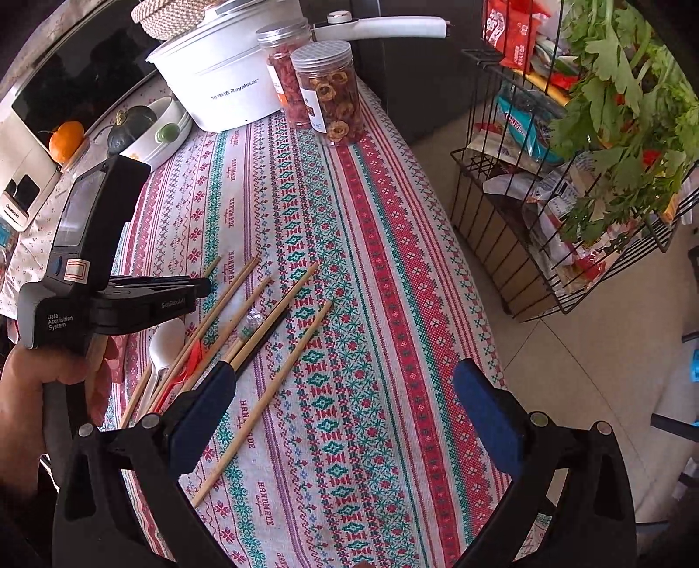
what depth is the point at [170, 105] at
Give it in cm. Maybe 28.0 centimeters.
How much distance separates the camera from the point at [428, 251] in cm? I'd say 21.2 centimeters.
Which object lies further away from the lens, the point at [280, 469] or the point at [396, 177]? I'd go with the point at [396, 177].
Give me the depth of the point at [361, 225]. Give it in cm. It's about 23.5 centimeters away.
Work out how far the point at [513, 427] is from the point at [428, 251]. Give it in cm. Estimated: 16.7 centimeters.
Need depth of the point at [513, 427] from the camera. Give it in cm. 6.2 centimeters.
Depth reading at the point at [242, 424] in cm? 18.8 centimeters or so.
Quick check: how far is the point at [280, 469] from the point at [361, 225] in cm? Looks like 21.7 centimeters.
